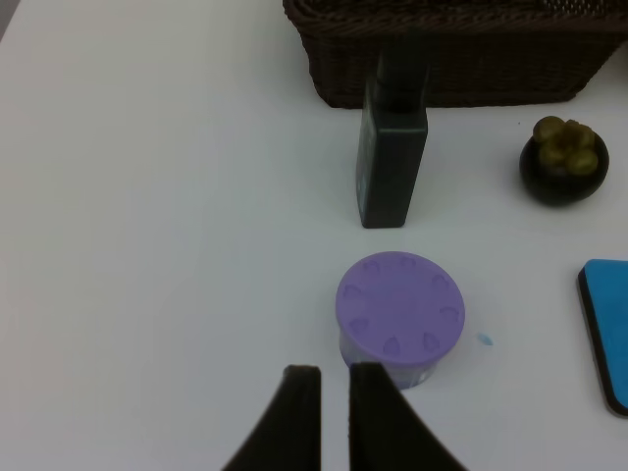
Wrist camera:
Given 0.2 metres, is pixel x=486, y=219 nearer the camera than that? Answer: No.
in the picture how much farther away pixel x=542, y=187 is than pixel x=87, y=417
[m] Answer: 0.085 metres.
Let me know the depth of pixel x=556, y=244. [m] Answer: 0.447 metres.
How far from the camera would you say pixel x=598, y=32 is? [m] Answer: 0.445 metres.
Estimate how far from the lens pixel x=441, y=91 is. [m] Answer: 0.506 metres.
Estimate depth: pixel x=581, y=296. [m] Answer: 0.419 metres.
